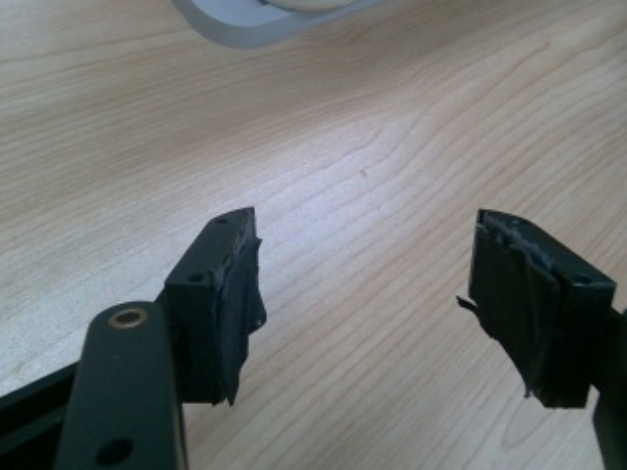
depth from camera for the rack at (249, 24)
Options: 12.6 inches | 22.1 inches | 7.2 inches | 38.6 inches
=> 7.2 inches
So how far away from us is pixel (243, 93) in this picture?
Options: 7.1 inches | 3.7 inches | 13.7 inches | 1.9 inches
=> 7.1 inches
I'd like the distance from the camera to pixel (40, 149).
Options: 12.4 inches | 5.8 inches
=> 5.8 inches
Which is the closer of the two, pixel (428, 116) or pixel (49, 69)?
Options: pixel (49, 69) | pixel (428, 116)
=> pixel (49, 69)
